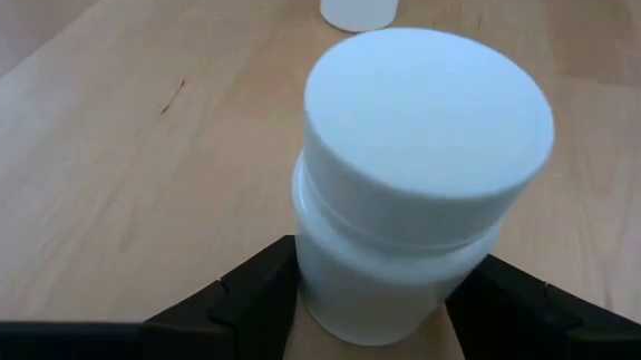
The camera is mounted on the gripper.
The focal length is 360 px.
**Question:** Checking: how far is the spot at pixel (44, 164) from my camera right now in millimeters? Roughly is fine. Leave out the unit.
**Answer:** 128

**Question:** Depth of the spot at pixel (145, 305) from the viewer in millimeters? Roughly is fine. Leave out the unit.
**Answer:** 100

**Question:** Could you check if the spot at pixel (264, 210) is closer to the camera than 200 mm? Yes or no?
**Answer:** Yes.

**Question:** The spot at pixel (184, 52) and the spot at pixel (145, 305): distance in millimeters? Roughly is fine. Leave out the unit.
**Answer:** 117

**Question:** For my depth test, please say which of the spot at pixel (377, 137) and the spot at pixel (184, 52) is the farther object.
**Answer:** spot at pixel (184, 52)

**Question:** depth of the spot at pixel (118, 231)
[millimeters] Roughly is fine. Leave out the unit.
**Answer:** 114

